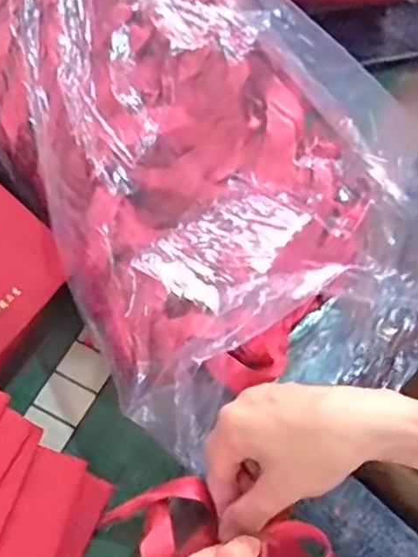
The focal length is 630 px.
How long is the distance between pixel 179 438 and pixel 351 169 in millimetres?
251

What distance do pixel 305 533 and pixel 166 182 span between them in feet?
0.855

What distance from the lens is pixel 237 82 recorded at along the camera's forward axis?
1.680ft

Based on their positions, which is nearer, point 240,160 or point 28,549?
point 28,549

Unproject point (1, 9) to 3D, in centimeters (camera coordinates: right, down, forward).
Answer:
(-15.8, -20.1, 48.6)

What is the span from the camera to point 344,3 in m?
0.659

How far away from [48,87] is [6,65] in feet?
0.178

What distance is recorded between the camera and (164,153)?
0.483 m

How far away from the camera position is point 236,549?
333mm

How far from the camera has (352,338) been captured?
1.659ft

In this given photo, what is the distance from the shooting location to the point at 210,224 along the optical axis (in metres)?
0.453

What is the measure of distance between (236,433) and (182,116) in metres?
0.231

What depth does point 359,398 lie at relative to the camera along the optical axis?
1.178 ft

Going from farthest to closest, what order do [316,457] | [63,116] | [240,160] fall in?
[240,160] > [63,116] > [316,457]

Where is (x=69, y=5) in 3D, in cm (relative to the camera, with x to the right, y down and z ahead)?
(-10.3, -19.6, 47.3)

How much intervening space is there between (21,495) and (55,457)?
0.033 meters

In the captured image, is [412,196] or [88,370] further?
[412,196]

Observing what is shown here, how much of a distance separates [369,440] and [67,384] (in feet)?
0.759

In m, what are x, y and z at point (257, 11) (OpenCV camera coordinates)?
(0.033, -0.195, 0.497)

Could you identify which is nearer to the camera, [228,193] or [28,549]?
[28,549]

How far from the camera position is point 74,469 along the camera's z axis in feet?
1.287

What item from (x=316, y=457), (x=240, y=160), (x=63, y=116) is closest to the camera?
(x=316, y=457)

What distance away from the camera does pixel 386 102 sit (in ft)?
1.696
